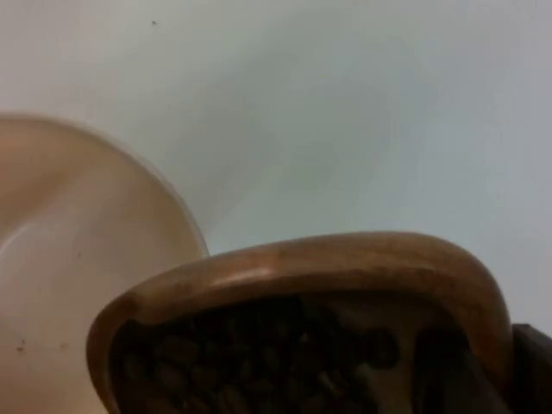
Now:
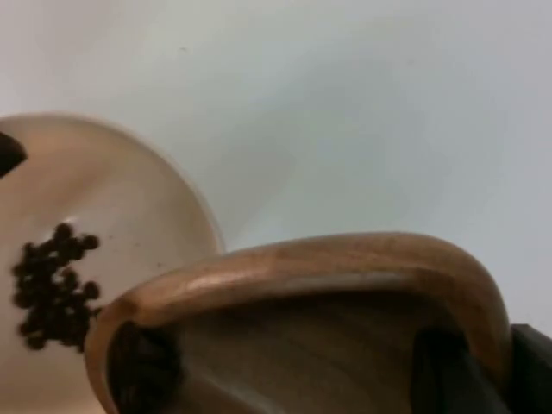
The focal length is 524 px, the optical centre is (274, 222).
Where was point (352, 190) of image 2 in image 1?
[317, 189]
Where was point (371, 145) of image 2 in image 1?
[337, 143]
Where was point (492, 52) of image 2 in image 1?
[457, 50]
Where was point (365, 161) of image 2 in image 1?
[330, 159]
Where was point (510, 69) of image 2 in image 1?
[473, 69]
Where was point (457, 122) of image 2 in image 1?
[421, 121]
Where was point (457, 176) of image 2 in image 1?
[420, 176]
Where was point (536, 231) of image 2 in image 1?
[492, 232]
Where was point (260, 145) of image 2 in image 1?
[223, 140]
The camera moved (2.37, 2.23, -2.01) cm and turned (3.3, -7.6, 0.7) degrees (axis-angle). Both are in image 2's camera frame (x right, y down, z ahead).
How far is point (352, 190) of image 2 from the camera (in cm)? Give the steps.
Same point in image 1: (317, 189)
Lens distortion: small
With the camera's turn undone = (317, 189) rotated by (-3.3, 7.6, -0.7) degrees = (388, 218)
Disparity in x = 388 - 352 = 36 px
Pixels from centre = 388 - 274 = 114 px
Depth = (focal length * move right - pixels from centre * move ahead) / disparity = (524 * 2.37 - 114 * (-2.01)) / 36 = (1241.88 - (-229.14)) / 36 = 1471.02 / 36 = 40.9 cm
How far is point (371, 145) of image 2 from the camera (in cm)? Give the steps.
Same point in image 1: (337, 143)
Lens distortion: small
With the camera's turn undone = (337, 143) rotated by (-3.3, 7.6, -0.7) degrees = (408, 171)
Disparity in x = 408 - 371 = 37 px
Pixels from centre = 408 - 274 = 134 px
Depth = (focal length * move right - pixels from centre * move ahead) / disparity = (524 * 2.37 - 134 * (-2.01)) / 37 = (1241.88 - (-269.34)) / 37 = 1511.22 / 37 = 40.8 cm
